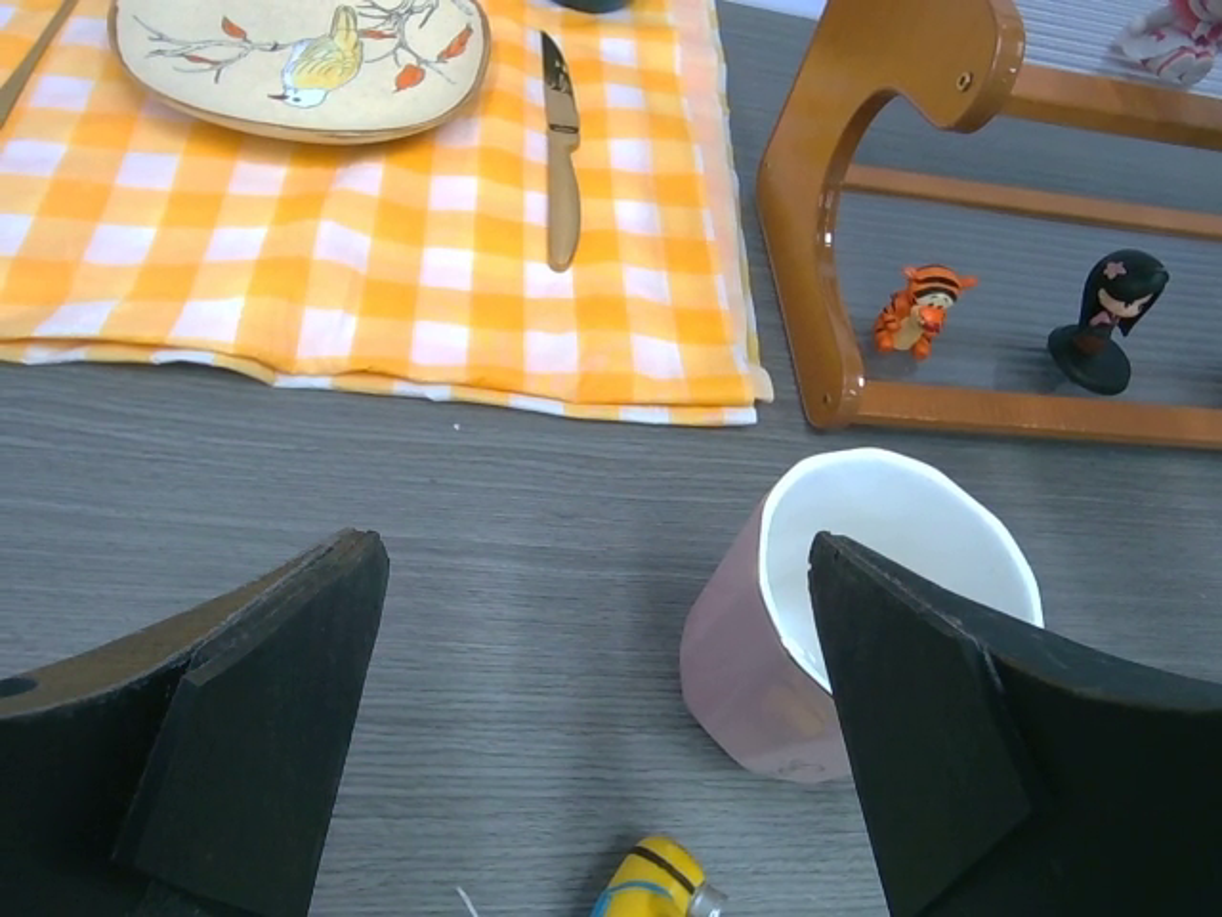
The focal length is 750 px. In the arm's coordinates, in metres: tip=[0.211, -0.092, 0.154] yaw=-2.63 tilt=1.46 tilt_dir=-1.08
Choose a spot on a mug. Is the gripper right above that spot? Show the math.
Mug: pixel (764, 669)
Spot straight below the gripper: (522, 730)
Offset right in the image: about 0.053 m
Offset up in the image: about -0.006 m, after correcting for the viewing angle (in raw pixels, the point is above the landing spot)
Image right, in the arm's axes = (cos(yaw), sin(yaw)) = (cos(-2.63), sin(-2.63)) = (-0.872, -0.490)
Image up, in the arm's axes = (-sin(yaw), cos(yaw)) = (0.490, -0.872)
Move = offset right * image right + offset up * image up = 0.053 * (-0.872, -0.490) + (-0.006) * (0.490, -0.872) = (-0.049, -0.021) m
New position = tip + move = (0.211, -0.092) + (-0.049, -0.021) = (0.162, -0.113) m
Length of the move = sqrt((-0.049)^2 + (-0.021)^2) = 0.053 m
Lined up (within 0.02 m)? 0.053 >= 0.02, so no
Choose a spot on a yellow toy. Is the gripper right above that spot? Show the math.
Yellow toy: pixel (655, 879)
Spot straight below the gripper: (522, 730)
Offset right in the image: about 0.040 m
Offset up in the image: about -0.049 m
Image right, in the arm's axes = (cos(yaw), sin(yaw)) = (cos(-2.63), sin(-2.63)) = (-0.872, -0.490)
Image up, in the arm's axes = (-sin(yaw), cos(yaw)) = (0.490, -0.872)
Move = offset right * image right + offset up * image up = 0.040 * (-0.872, -0.490) + (-0.049) * (0.490, -0.872) = (-0.059, 0.023) m
New position = tip + move = (0.211, -0.092) + (-0.059, 0.023) = (0.152, -0.069) m
Length of the move = sqrt((-0.059)^2 + 0.023^2) = 0.063 m
Lined up (within 0.02 m)? 0.063 >= 0.02, so no
